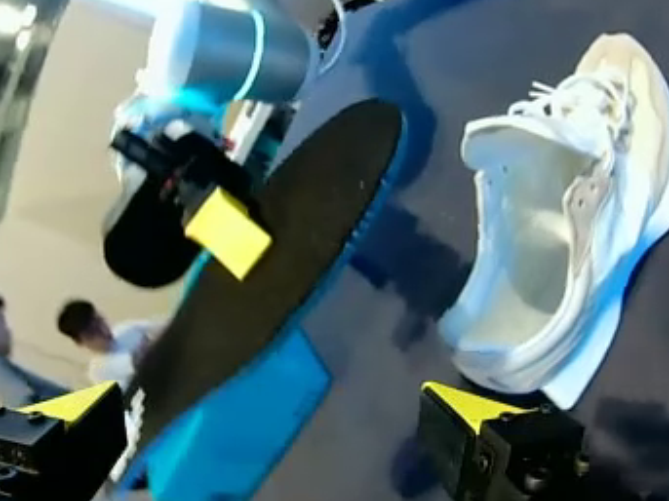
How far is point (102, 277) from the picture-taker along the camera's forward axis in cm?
239.8

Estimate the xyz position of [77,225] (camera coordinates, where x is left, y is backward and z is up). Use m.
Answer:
(1.657, -2.297, 0.154)

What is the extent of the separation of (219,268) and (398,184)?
388 mm

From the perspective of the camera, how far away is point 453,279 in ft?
1.32

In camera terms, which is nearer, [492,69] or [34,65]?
[492,69]

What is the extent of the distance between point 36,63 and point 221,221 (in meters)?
6.52

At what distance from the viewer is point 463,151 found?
0.740 ft

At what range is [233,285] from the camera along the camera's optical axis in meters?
0.17

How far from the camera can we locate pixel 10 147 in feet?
15.75

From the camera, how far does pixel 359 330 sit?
1.650 feet

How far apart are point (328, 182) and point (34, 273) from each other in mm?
2699

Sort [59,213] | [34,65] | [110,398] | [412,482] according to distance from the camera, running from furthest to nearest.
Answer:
1. [34,65]
2. [59,213]
3. [412,482]
4. [110,398]

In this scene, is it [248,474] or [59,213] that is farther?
[59,213]

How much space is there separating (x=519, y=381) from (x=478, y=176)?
13.2 centimetres

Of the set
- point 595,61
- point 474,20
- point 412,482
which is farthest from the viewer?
point 474,20

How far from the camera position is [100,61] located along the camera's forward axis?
1.85 m

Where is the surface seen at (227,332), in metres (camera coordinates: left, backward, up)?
(0.042, -0.157, -0.033)

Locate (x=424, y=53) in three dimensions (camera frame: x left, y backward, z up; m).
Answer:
(-0.150, -0.590, 0.306)

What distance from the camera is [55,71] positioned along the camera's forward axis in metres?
1.77

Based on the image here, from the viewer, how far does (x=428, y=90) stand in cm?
55.2

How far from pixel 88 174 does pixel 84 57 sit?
0.73 m

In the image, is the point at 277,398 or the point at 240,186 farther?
the point at 277,398

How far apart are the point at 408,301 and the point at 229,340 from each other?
0.32 meters
